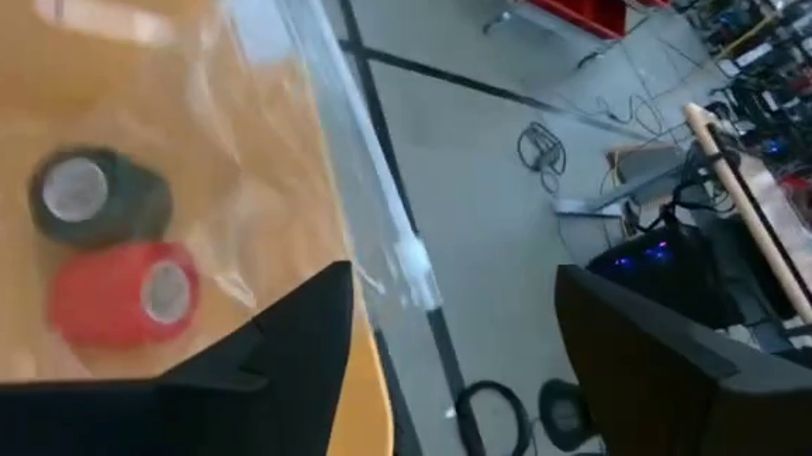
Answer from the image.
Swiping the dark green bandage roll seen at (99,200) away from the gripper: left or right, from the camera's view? left
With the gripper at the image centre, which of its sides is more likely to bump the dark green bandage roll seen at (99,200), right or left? left
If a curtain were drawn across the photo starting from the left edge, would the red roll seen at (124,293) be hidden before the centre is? yes
